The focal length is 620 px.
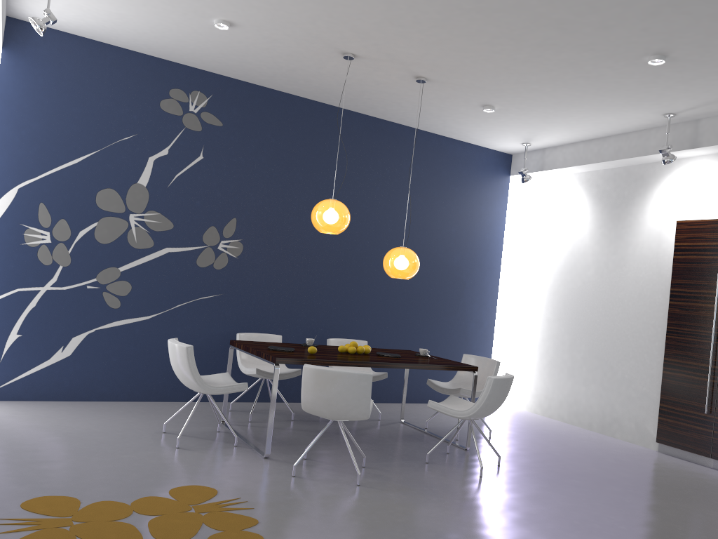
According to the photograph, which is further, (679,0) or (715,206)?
(715,206)

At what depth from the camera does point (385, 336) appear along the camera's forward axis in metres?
7.78

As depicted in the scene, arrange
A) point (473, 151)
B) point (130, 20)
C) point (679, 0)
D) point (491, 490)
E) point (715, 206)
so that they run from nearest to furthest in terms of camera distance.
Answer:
point (679, 0), point (491, 490), point (130, 20), point (715, 206), point (473, 151)

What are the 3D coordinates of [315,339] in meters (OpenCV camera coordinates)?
(-0.51, 0.82, 7.30)

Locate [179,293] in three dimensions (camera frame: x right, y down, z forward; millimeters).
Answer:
(-1873, 246, 6501)

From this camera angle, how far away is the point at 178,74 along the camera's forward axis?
21.1 ft

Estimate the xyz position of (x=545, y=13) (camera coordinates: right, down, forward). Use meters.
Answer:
(1.35, -1.84, 4.49)

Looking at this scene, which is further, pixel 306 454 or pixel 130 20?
pixel 130 20

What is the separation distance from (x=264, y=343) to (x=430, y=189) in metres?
3.37

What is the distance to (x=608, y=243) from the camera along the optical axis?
7548mm

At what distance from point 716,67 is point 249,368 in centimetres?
487

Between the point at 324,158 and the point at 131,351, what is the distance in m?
3.03

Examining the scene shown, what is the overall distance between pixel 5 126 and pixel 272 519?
440 centimetres

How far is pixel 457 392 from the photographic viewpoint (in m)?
6.18

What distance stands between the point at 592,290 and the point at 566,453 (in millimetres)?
2362

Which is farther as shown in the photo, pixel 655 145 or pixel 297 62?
pixel 655 145

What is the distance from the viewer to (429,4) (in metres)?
4.54

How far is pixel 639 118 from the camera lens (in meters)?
6.57

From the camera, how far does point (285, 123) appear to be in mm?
7035

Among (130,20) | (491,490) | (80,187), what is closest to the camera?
(491,490)

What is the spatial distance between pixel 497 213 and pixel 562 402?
2.66m

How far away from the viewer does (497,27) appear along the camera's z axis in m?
4.80

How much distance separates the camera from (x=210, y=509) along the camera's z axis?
143 inches
